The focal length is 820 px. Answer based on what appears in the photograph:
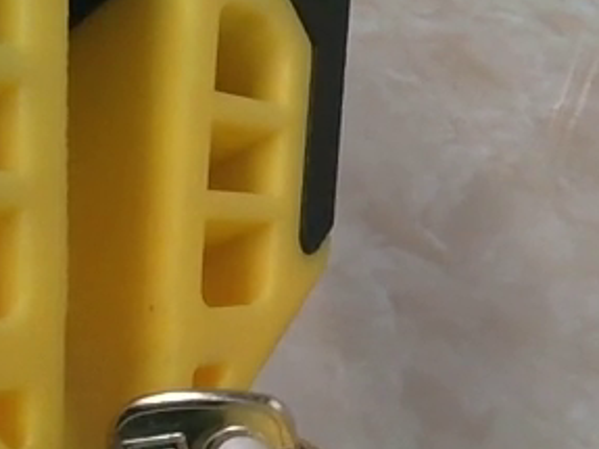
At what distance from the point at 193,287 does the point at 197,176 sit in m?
0.012

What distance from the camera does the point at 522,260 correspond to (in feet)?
1.006

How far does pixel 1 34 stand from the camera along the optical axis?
76 mm

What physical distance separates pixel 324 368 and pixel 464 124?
0.162 metres

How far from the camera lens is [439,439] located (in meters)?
0.241

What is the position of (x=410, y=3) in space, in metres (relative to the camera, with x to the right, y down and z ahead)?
(0.062, -0.122, 0.462)

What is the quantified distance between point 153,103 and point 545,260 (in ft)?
0.801

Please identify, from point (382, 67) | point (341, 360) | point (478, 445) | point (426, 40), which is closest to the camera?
point (478, 445)

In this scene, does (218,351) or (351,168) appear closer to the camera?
(218,351)

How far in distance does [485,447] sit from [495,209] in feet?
0.388

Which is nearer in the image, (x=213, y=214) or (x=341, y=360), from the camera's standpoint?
(x=213, y=214)

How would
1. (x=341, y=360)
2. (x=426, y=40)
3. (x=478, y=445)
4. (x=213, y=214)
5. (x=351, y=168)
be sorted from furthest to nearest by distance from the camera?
1. (x=426, y=40)
2. (x=351, y=168)
3. (x=341, y=360)
4. (x=478, y=445)
5. (x=213, y=214)

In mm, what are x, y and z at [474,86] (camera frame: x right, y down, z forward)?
(86, -67, 401)

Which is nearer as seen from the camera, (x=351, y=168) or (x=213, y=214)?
(x=213, y=214)

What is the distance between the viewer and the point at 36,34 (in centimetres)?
7.6

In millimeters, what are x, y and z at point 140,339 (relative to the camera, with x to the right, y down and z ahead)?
(-17, 13, 91)

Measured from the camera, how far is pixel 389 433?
24.2cm

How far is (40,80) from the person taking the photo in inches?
3.00

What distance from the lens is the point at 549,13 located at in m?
0.476

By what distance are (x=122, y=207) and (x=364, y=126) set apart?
0.910 feet

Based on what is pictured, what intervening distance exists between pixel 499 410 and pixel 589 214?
11.9cm

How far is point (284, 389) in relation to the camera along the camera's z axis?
0.824ft

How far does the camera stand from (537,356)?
0.270m
